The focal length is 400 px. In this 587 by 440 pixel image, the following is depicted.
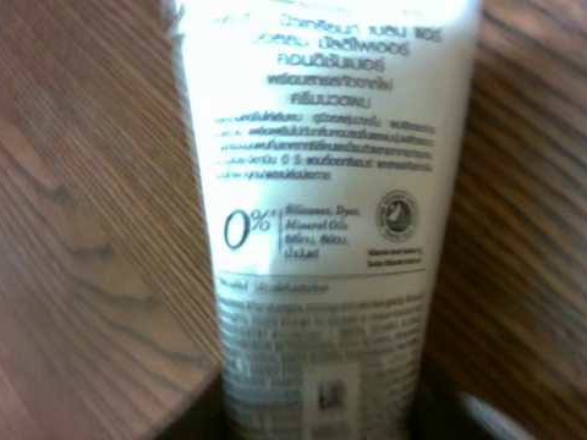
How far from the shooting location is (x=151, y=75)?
14.6cm

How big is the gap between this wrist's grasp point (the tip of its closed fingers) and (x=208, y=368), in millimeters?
63

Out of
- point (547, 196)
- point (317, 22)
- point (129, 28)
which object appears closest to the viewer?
point (317, 22)

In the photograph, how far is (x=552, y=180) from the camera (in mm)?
82

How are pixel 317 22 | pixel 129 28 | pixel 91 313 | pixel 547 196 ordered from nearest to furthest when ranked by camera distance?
pixel 317 22 < pixel 547 196 < pixel 129 28 < pixel 91 313

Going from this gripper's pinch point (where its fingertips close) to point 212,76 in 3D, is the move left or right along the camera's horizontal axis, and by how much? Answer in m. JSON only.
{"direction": "left", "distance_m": 0.019}

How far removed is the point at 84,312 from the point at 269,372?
149 millimetres

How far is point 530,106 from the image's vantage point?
83 millimetres

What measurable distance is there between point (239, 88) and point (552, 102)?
6.8 centimetres

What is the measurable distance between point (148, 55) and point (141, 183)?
0.152ft

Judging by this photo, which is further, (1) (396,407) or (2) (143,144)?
(2) (143,144)

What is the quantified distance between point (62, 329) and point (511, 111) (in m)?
0.203

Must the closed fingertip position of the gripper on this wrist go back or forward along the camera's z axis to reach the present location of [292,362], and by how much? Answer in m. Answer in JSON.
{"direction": "back", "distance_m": 0.034}

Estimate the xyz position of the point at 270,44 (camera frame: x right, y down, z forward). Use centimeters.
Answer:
(-0.3, -2.5, 5.6)

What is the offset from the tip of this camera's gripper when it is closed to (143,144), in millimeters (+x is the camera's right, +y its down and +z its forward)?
(-62, -62, 56)

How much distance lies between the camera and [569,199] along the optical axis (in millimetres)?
80

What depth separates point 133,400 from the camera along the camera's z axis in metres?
0.168

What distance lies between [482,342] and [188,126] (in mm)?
111

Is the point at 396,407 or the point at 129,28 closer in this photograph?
the point at 396,407

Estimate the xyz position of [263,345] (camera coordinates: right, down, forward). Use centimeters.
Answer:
(-0.4, 1.9, 6.1)

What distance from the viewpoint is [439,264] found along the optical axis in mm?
96

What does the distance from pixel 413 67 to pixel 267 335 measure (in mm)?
47

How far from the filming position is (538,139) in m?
0.082

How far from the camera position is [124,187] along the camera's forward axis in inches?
6.26

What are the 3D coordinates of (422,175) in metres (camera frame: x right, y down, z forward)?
(0.021, -0.007, 0.062)

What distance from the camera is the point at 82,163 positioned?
0.172 m

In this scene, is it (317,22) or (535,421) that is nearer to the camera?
(317,22)
